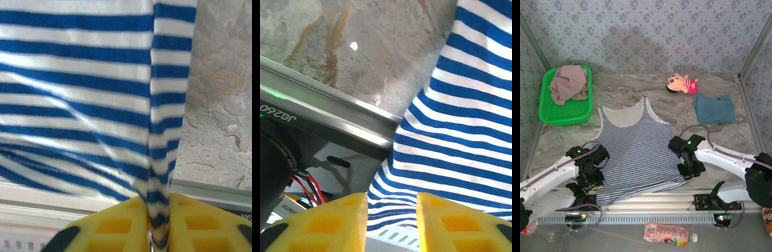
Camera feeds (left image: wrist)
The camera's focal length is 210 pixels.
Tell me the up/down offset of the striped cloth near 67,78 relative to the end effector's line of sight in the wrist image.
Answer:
51 millimeters up relative to the gripper axis.
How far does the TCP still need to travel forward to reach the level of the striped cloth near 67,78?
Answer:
Something like 25 millimeters.
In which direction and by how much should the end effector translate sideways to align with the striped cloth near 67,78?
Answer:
Best guess: 42 millimeters left.
